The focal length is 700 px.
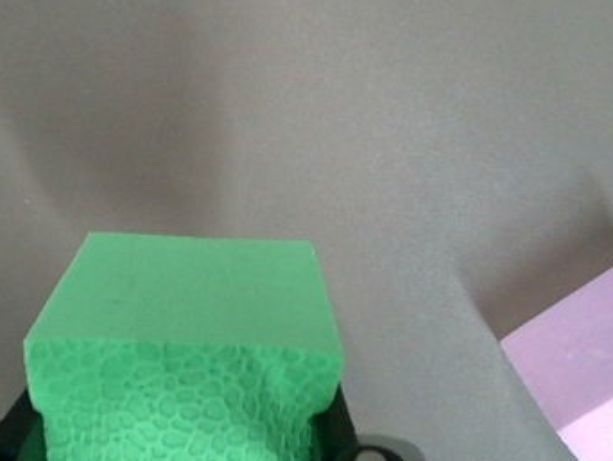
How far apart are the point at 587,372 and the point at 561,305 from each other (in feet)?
0.130

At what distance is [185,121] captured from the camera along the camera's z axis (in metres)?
0.263

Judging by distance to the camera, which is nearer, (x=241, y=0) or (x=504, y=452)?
(x=241, y=0)

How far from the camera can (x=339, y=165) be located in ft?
0.894

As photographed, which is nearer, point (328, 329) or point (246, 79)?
point (328, 329)

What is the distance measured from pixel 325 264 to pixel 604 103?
4.82 inches

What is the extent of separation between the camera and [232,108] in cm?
26.2

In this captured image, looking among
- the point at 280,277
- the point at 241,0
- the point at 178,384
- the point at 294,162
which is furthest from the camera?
the point at 294,162

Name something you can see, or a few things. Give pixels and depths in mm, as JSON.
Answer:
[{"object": "green block", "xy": [180, 413], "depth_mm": 132}]

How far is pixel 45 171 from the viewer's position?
267 mm

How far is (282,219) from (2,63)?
0.125 metres

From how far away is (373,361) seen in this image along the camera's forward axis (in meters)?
0.304

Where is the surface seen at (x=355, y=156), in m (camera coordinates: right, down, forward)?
(0.019, -0.029, 0.272)

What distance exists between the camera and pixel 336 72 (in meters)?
0.260

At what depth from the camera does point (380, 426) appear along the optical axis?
31.5cm

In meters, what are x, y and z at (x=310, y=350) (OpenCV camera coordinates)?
(0.000, 0.022, 0.133)

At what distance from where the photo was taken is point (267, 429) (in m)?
0.134

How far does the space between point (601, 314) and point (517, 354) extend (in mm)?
35
